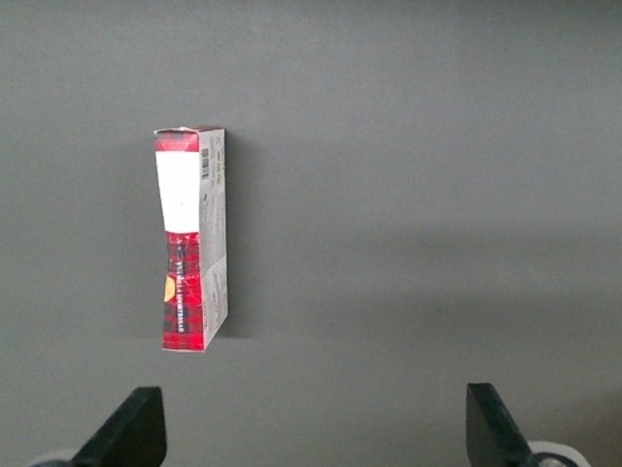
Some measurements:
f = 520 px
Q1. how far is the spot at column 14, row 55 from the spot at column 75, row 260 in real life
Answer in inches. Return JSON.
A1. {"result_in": 8.4}

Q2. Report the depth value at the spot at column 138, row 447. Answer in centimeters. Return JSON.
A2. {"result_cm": 12.8}

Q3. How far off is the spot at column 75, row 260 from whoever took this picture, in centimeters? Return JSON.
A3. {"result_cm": 57.1}

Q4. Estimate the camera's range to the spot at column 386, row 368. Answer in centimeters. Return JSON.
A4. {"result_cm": 57.5}

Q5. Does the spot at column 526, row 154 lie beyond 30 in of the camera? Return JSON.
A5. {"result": false}

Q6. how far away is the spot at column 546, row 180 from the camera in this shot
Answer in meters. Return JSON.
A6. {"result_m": 0.521}

